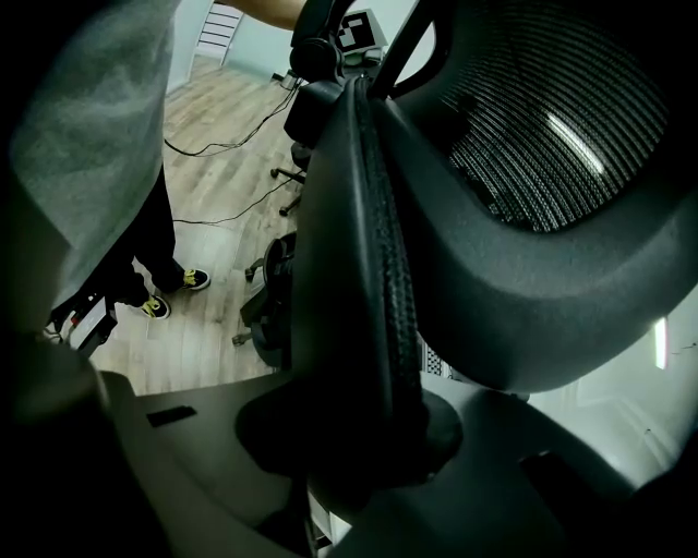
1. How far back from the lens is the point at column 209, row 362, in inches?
Roughly 25.6 in.
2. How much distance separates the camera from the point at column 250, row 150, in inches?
Roughly 42.6 in.
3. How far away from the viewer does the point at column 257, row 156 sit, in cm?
112.5 cm, roughly.
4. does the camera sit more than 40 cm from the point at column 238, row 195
yes
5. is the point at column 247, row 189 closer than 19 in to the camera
no
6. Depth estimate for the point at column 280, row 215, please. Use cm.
Looks like 115.7 cm.
